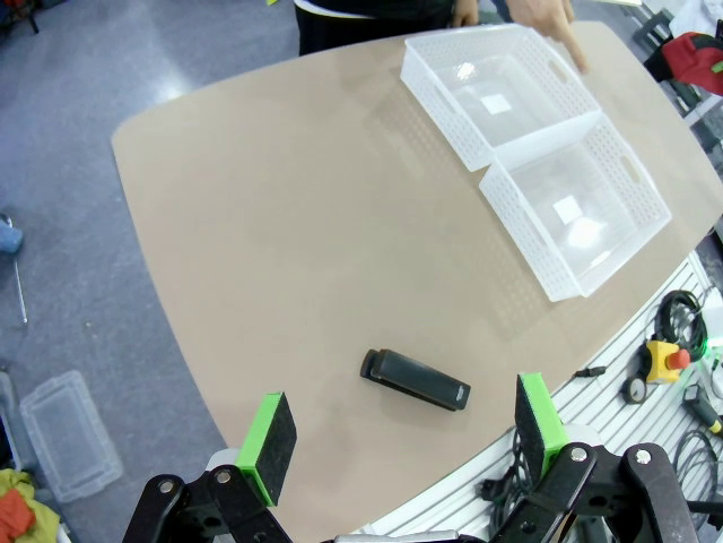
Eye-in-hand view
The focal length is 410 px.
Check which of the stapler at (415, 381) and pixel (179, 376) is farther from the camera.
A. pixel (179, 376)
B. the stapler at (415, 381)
A
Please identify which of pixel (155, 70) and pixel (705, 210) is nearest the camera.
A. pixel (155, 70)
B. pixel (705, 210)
B
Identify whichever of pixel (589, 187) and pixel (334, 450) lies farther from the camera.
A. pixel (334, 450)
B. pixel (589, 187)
B
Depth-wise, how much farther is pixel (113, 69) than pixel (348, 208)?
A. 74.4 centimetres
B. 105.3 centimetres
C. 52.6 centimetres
B
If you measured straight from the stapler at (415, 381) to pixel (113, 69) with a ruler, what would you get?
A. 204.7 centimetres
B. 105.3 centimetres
A
